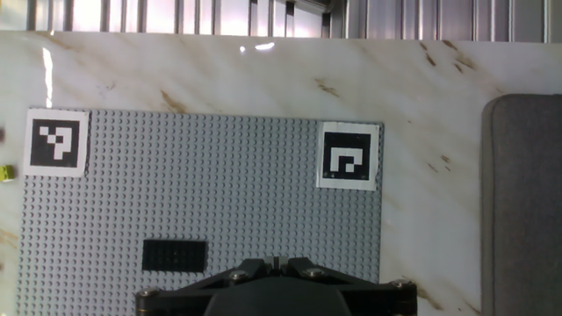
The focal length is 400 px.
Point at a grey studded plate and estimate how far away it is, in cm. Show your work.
Position in the image: (194, 176)
Edge pixels: (24, 211), (379, 223)
Size in the image = √((379 - 24)² + (223 - 211)²) = 355 px
Physical size ≈ 37.8 cm
Depth = focal length × physical size / size in the image = 400 × 37.8 / 355 = 42.6 cm
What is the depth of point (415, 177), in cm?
42.6
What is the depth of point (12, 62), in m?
0.429
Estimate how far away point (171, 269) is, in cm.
41.8
